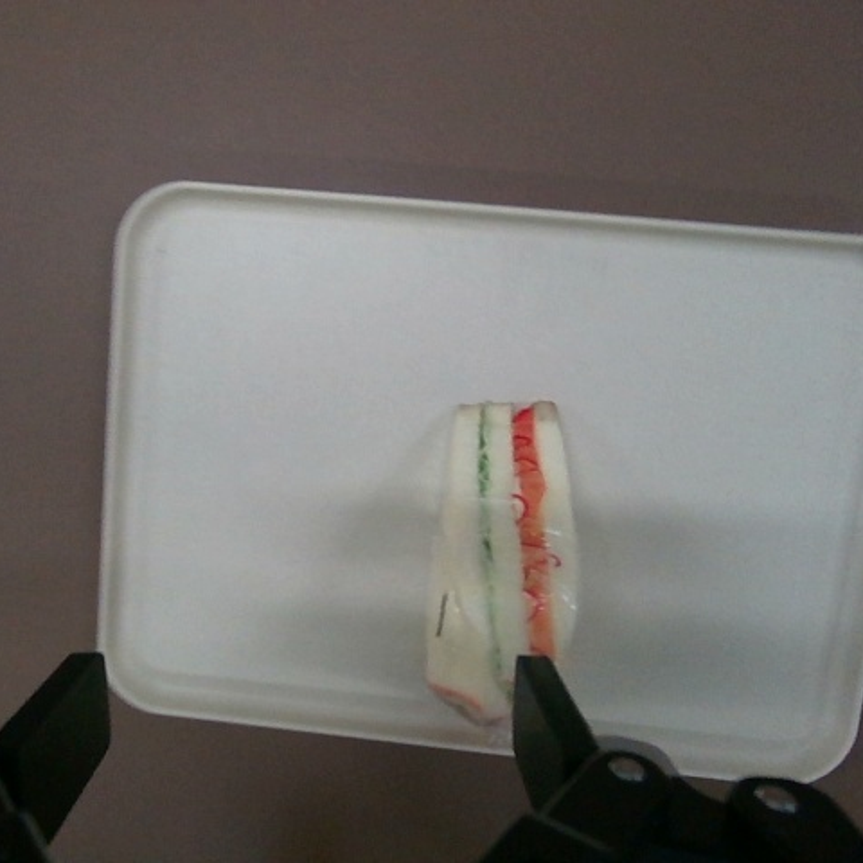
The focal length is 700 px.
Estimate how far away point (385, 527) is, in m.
0.349
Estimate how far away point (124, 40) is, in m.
0.332
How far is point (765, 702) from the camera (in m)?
0.344
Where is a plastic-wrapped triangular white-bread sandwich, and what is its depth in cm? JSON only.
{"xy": [504, 567], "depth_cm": 28.2}
